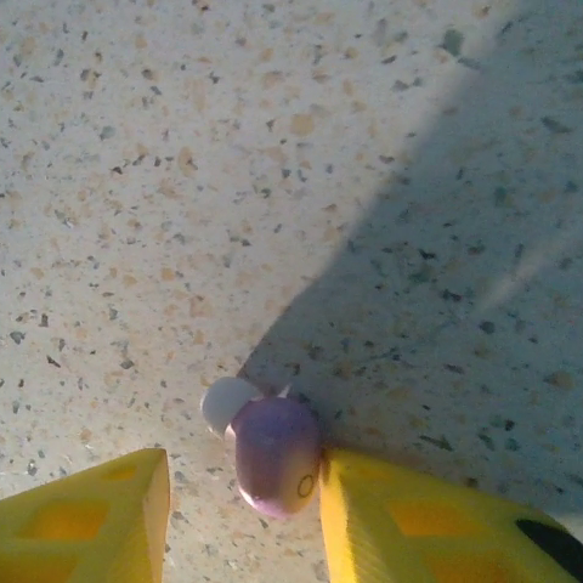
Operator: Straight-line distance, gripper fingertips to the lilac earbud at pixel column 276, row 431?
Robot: Approximately 0.017 m.
